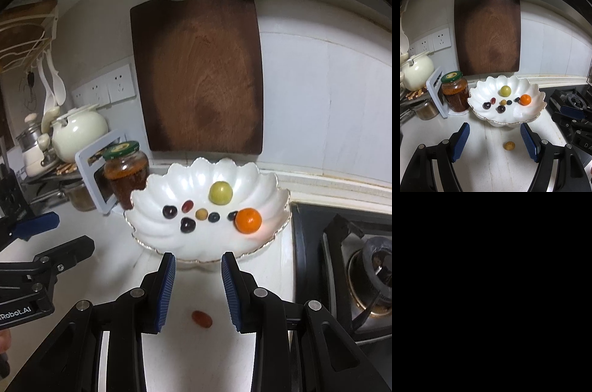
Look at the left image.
is the small red fruit @ [202, 319] further away than 0.09 meters from cam
A) Yes
B) No
A
So how far away from us is the white scalloped bowl @ [268, 187] in this picture?
A) 0.347 meters
B) 0.594 meters
A
Kindly provide the distance between the small red fruit @ [202, 319] and the spot at pixel [320, 81].
A) 0.812 meters
B) 0.454 meters
B
Kindly provide the distance between the spot at pixel [106, 265] and the white scalloped bowl @ [268, 187].
A) 0.340 meters
B) 0.660 meters
A
